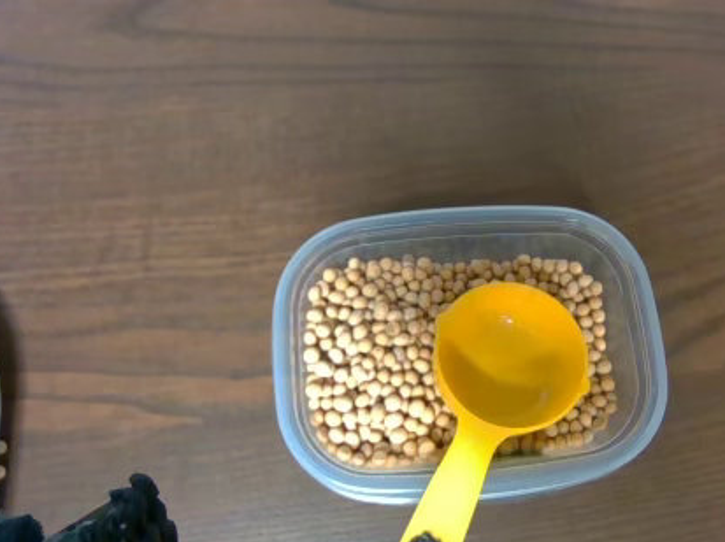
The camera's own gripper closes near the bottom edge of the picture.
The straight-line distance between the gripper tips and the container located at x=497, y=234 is 17.9 cm.
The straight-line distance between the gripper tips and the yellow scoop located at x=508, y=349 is 15.9 cm.
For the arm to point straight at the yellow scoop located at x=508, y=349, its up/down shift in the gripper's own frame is 4.7 cm down.
